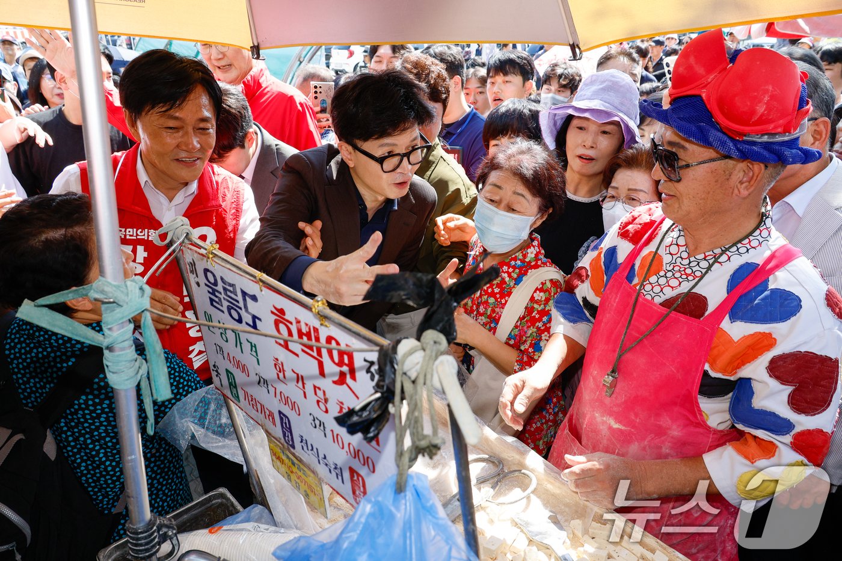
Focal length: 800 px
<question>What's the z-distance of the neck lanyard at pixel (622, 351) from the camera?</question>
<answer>It's about 1.578 meters away.</answer>
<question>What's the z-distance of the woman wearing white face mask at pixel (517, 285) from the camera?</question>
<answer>It's about 1.947 meters away.</answer>
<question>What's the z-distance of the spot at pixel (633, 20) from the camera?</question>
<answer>It's about 1.797 meters away.</answer>
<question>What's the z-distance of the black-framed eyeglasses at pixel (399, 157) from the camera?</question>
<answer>It's about 1.872 meters away.</answer>
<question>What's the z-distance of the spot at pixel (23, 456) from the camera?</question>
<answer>It's about 1.320 meters away.</answer>
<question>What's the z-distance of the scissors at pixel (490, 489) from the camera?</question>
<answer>It's about 1.424 meters away.</answer>
